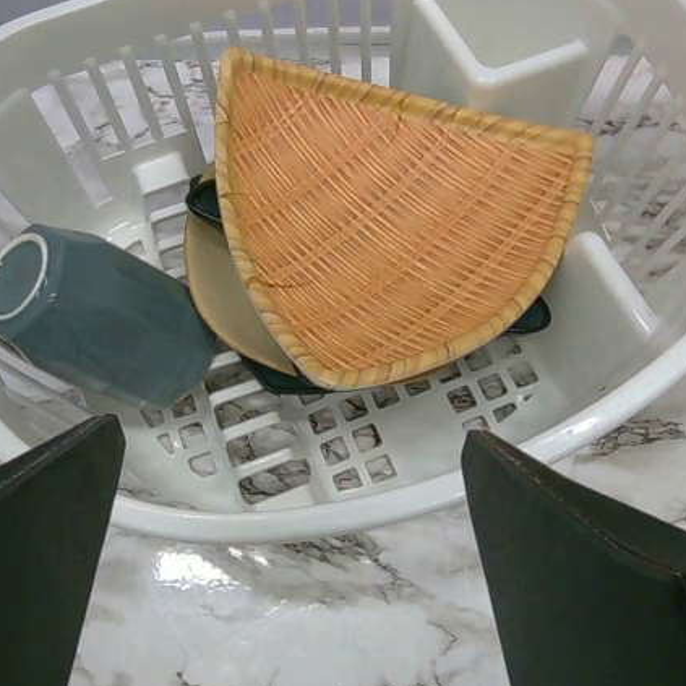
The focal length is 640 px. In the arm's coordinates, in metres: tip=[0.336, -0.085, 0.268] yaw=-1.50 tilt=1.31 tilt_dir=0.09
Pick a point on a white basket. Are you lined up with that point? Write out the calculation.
White basket: pixel (59, 122)
Where the gripper would land, going straight down: (309, 522)
Gap right in the image ≈ -0.166 m
Gap up in the image ≈ 0.269 m
Image right, in the arm's axes = (cos(yaw), sin(yaw)) = (cos(-1.50), sin(-1.50)) = (0.071, -0.997)
Image up, in the arm's axes = (-sin(yaw), cos(yaw)) = (0.997, 0.071)
Move = gap right · image right + gap up · image up = -0.166 · (0.071, -0.997) + 0.269 · (0.997, 0.071) = (0.256, 0.185) m
Target = tip + move = (0.336, -0.085) + (0.256, 0.185) = (0.592, 0.100) m
Length of the move = √(0.256² + 0.185²) = 0.316 m
Lined up (within 0.02 m)? 0.316 ≥ 0.02, so no
